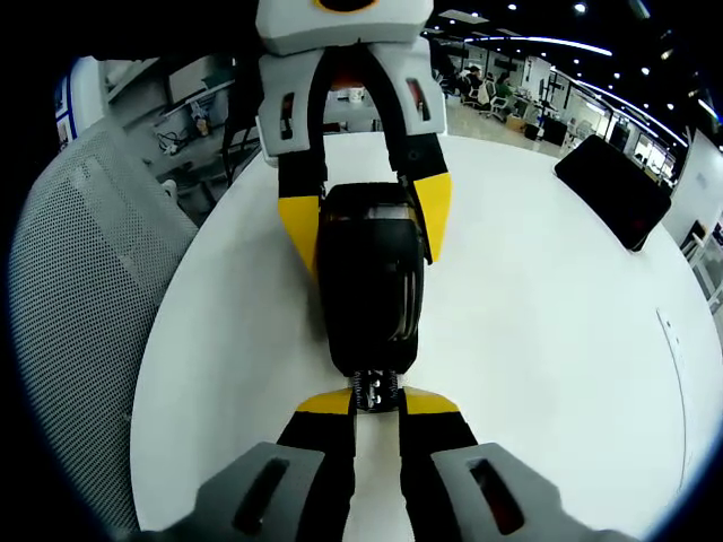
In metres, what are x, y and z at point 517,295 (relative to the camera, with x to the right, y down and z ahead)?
(0.117, 0.014, 0.164)

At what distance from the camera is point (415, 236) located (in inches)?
3.53

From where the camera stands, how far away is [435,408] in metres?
0.080

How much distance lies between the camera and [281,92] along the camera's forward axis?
0.085m

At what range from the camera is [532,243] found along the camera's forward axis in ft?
0.666

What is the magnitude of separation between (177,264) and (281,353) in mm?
186

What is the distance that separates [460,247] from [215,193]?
1.436 meters

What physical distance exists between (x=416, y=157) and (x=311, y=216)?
58 mm

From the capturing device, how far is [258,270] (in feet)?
0.615

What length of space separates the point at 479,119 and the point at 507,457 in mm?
4731

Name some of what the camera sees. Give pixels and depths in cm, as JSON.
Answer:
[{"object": "small metal blade hook", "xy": [375, 388], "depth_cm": 11.4}, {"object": "case", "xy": [366, 282], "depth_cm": 8.8}]

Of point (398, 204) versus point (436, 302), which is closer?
point (398, 204)

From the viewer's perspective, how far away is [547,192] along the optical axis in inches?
10.89

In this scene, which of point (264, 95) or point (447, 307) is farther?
point (447, 307)

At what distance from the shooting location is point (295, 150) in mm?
98

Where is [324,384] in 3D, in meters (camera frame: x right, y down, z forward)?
(-0.027, 0.063, 0.129)

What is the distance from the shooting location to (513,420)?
0.107 m

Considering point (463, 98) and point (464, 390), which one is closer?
point (464, 390)
